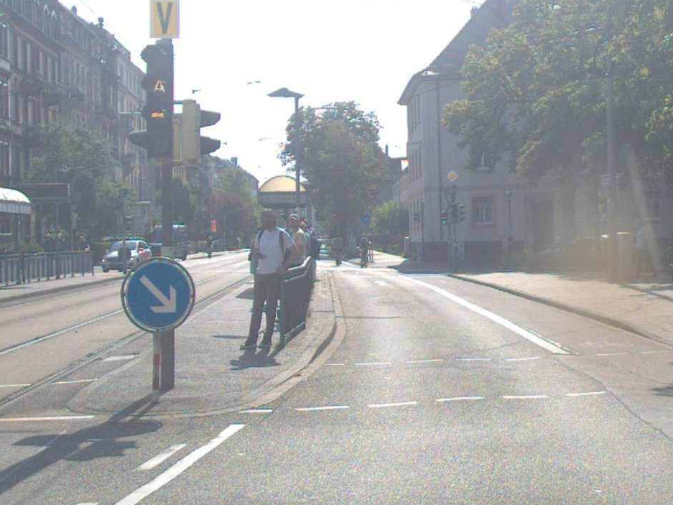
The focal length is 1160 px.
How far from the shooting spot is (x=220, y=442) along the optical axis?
29.8 ft

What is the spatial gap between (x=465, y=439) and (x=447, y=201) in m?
53.5

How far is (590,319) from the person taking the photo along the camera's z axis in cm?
2160

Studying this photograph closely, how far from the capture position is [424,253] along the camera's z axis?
2650 inches

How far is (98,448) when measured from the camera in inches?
347

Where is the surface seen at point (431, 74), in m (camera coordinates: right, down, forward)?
(5.46, -9.78, 66.63)

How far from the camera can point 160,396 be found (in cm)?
1102

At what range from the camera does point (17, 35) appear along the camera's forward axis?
8127 cm

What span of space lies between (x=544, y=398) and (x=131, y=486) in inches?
195

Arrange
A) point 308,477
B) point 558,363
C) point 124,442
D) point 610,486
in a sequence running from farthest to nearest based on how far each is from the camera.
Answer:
point 558,363 → point 124,442 → point 308,477 → point 610,486

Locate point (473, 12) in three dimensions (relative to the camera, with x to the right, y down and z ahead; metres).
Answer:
(9.06, -15.20, 76.29)

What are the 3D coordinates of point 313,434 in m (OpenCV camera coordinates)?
(-0.18, 1.38, 9.31)

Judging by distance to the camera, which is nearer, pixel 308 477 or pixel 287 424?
pixel 308 477

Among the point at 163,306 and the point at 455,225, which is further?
the point at 455,225

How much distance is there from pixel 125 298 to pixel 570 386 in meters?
4.64

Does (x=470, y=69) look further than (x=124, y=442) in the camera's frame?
Yes

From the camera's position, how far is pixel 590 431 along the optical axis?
913 cm

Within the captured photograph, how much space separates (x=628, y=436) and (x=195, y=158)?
5282 millimetres

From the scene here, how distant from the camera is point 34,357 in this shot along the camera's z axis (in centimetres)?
1608

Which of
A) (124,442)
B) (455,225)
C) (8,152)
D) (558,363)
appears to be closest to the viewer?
(124,442)

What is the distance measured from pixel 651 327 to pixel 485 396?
341 inches

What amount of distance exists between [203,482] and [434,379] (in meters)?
5.49

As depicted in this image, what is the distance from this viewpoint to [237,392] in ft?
37.7
